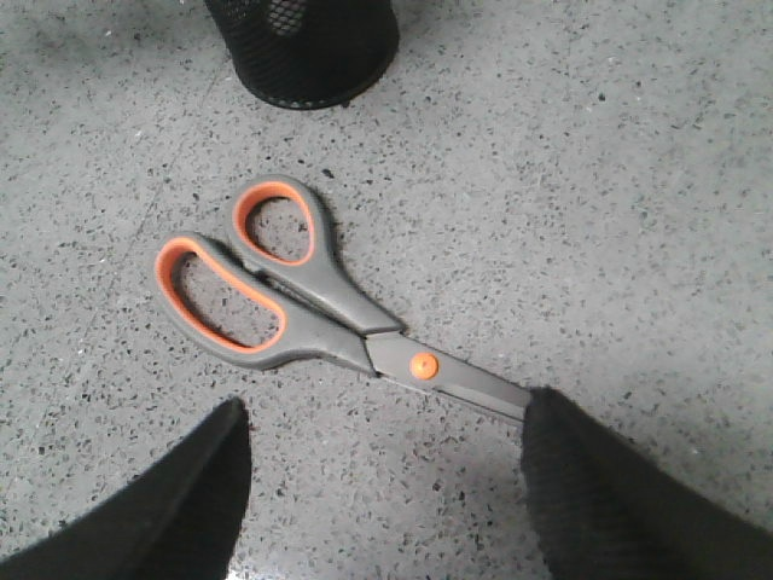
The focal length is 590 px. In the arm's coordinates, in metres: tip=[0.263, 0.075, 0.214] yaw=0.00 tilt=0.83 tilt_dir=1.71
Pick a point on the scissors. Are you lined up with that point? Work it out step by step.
Scissors: at (339, 325)
Where the gripper would land if it went straight down: (440, 495)
Offset right in the picture ≈ -0.034 m
Offset up in the picture ≈ 0.062 m
Picture right, in the arm's axes = (cos(yaw), sin(yaw)) = (cos(0.00), sin(0.00)) = (1.000, 0.000)
Picture up, in the arm's axes = (-sin(yaw), cos(yaw)) = (0.000, 1.000)
Move = offset right * picture right + offset up * picture up = -0.034 * (1.000, 0.000) + 0.062 * (0.000, 1.000) = (-0.034, 0.062) m
Goal = tip + move = (0.263, 0.075) + (-0.034, 0.062) = (0.229, 0.137) m
Length of the move = sqrt((-0.034)^2 + 0.062^2) = 0.071 m
Lined up (within 0.02 m)? 0.071 >= 0.02, so no
